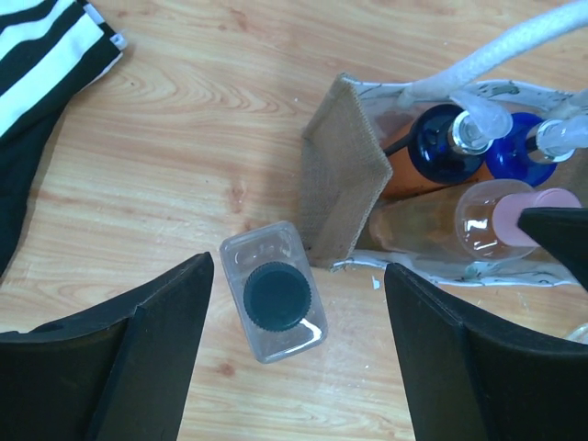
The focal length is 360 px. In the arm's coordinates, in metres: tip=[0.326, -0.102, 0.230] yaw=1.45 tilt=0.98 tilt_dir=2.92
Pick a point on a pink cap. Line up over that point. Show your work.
Pink cap: pixel (511, 206)
Where the gripper would land: (287, 266)
Gap right in the picture ≈ 0.122 m
Gap up in the picture ≈ 0.035 m
Picture right, in the arm's axes = (cos(yaw), sin(yaw)) = (cos(1.45), sin(1.45)) = (0.121, 0.993)
Picture up, in the arm's axes = (-sin(yaw), cos(yaw)) = (-0.993, 0.121)
Move = gap right · picture right + gap up · picture up = 0.122 · (0.121, 0.993) + 0.035 · (-0.993, 0.121) = (-0.020, 0.125) m
Target = tip + move = (0.326, -0.102) + (-0.020, 0.125) = (0.306, 0.023) m
Length of the move = √((-0.020)² + 0.125²) = 0.127 m
Lined up already (within 0.02 m)? 0.127 ≥ 0.02, so no
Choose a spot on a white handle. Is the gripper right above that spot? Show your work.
White handle: pixel (568, 17)
Where the gripper would land: (287, 266)
Gap right in the picture ≈ 0.093 m
Gap up in the picture ≈ 0.095 m
Picture right, in the arm's axes = (cos(yaw), sin(yaw)) = (cos(1.45), sin(1.45)) = (0.121, 0.993)
Picture up, in the arm's axes = (-sin(yaw), cos(yaw)) = (-0.993, 0.121)
Move = gap right · picture right + gap up · picture up = 0.093 · (0.121, 0.993) + 0.095 · (-0.993, 0.121) = (-0.083, 0.104) m
Target = tip + move = (0.326, -0.102) + (-0.083, 0.104) = (0.243, 0.002) m
Length of the move = √((-0.083)² + 0.104²) = 0.133 m
Lined up (within 0.02 m)? 0.133 ≥ 0.02, so no
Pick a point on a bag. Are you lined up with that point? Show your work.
Bag: pixel (327, 209)
Where the gripper would land: (287, 266)
Gap right in the picture ≈ 0.043 m
Gap up in the picture ≈ 0.045 m
Picture right, in the arm's axes = (cos(yaw), sin(yaw)) = (cos(1.45), sin(1.45)) = (0.121, 0.993)
Picture up, in the arm's axes = (-sin(yaw), cos(yaw)) = (-0.993, 0.121)
Move = gap right · picture right + gap up · picture up = 0.043 · (0.121, 0.993) + 0.045 · (-0.993, 0.121) = (-0.039, 0.048) m
Target = tip + move = (0.326, -0.102) + (-0.039, 0.048) = (0.287, -0.054) m
Length of the move = √((-0.039)² + 0.048²) = 0.062 m
Lined up (within 0.02 m)? 0.062 ≥ 0.02, so no
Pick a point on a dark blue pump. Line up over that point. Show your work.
Dark blue pump: pixel (509, 161)
Where the gripper would land: (287, 266)
Gap right in the picture ≈ 0.158 m
Gap up in the picture ≈ 0.076 m
Picture right, in the arm's axes = (cos(yaw), sin(yaw)) = (cos(1.45), sin(1.45)) = (0.121, 0.993)
Picture up, in the arm's axes = (-sin(yaw), cos(yaw)) = (-0.993, 0.121)
Move = gap right · picture right + gap up · picture up = 0.158 · (0.121, 0.993) + 0.076 · (-0.993, 0.121) = (-0.056, 0.166) m
Target = tip + move = (0.326, -0.102) + (-0.056, 0.166) = (0.270, 0.064) m
Length of the move = √((-0.056)² + 0.166²) = 0.175 m
Lined up already (within 0.02 m)? 0.175 ≥ 0.02, so no
